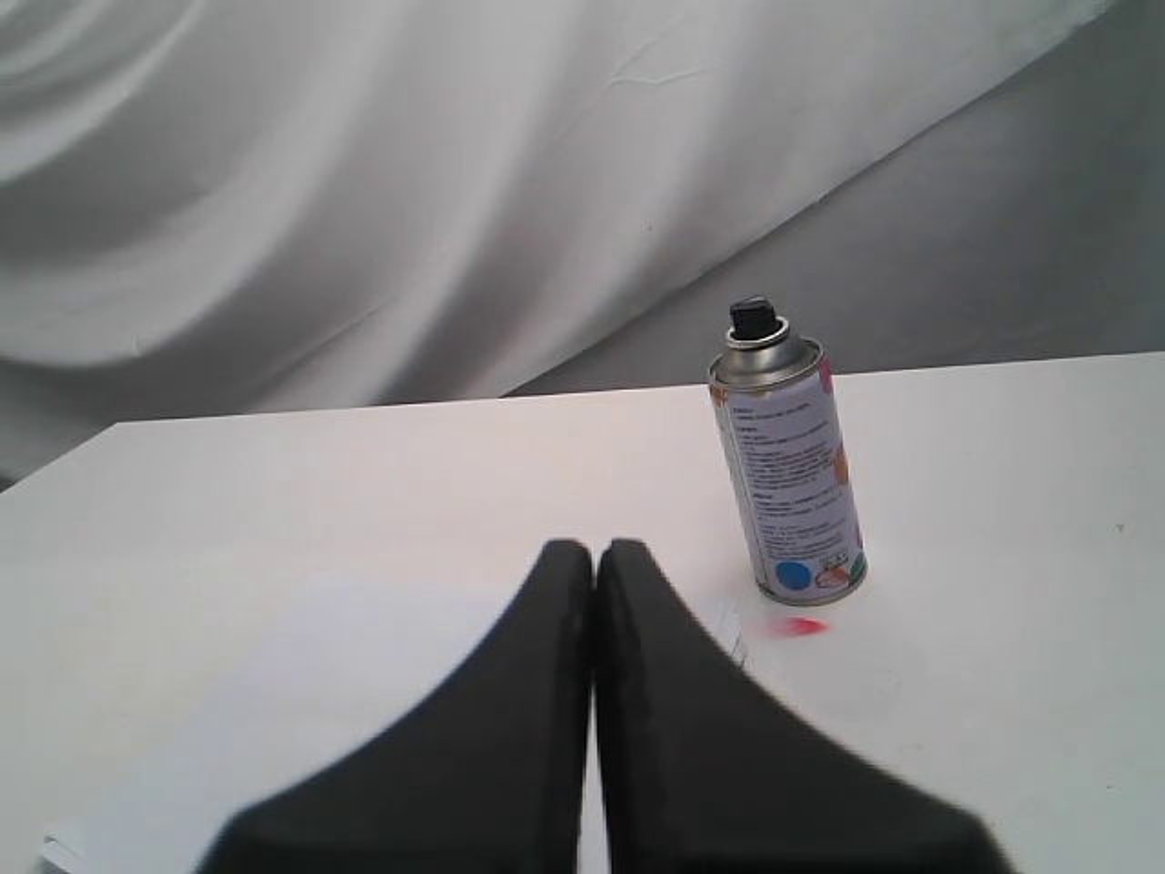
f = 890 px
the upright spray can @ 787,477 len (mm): 167
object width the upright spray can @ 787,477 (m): 0.057
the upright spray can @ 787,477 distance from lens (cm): 44.6
